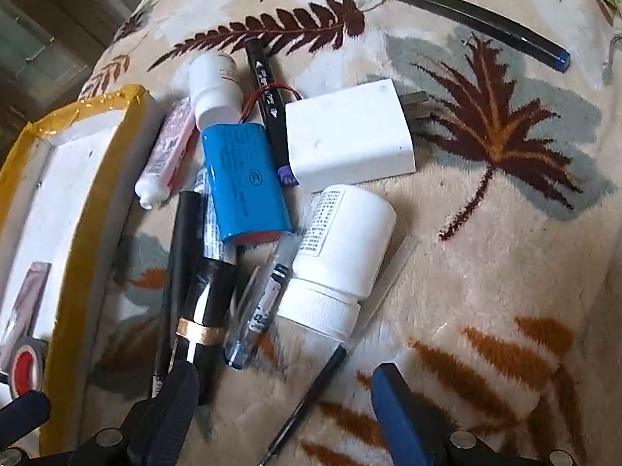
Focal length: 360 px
1. Does the white charger sit sideways between the blue battery at 243,183 and the image's left edge?
no
2. To set a cup down as far from the black-and-gold lipstick as possible, which side of the image should it go on, left or right?
right
3. If the aim is to nudge the white bottle at 338,258 so it ends up nearer the black-and-gold lipstick, should the gripper contact the white bottle at 338,258 on its left or right side from the camera's perspective?
right
4. If a level laser beam moves downward across the image from its top, which of the white charger or the black-and-gold lipstick does it cross first?
the white charger
5. Splitting the picture with one vertical line so the white charger and the blue battery at 243,183 land on different sides, which side gets the white charger: right or left?
right
